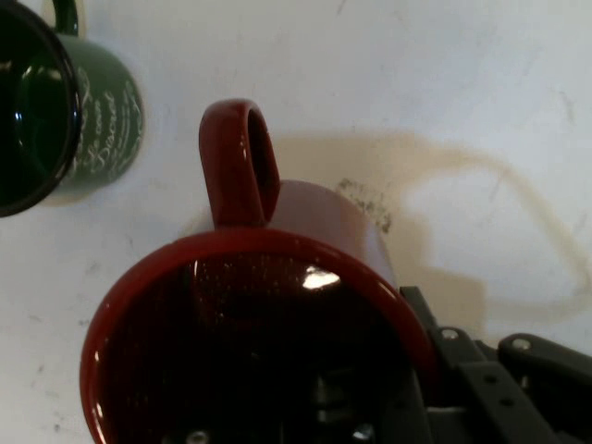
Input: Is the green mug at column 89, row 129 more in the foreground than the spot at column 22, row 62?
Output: yep
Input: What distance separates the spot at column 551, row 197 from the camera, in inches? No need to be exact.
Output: 11 inches or so.
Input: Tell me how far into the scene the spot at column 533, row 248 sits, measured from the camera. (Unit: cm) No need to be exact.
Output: Roughly 28 centimeters.
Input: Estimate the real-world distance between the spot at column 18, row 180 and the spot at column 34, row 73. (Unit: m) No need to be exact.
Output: My estimate is 0.06 meters.
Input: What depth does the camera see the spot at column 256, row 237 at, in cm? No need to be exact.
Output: 12 centimeters.
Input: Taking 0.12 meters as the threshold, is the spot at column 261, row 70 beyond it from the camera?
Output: yep
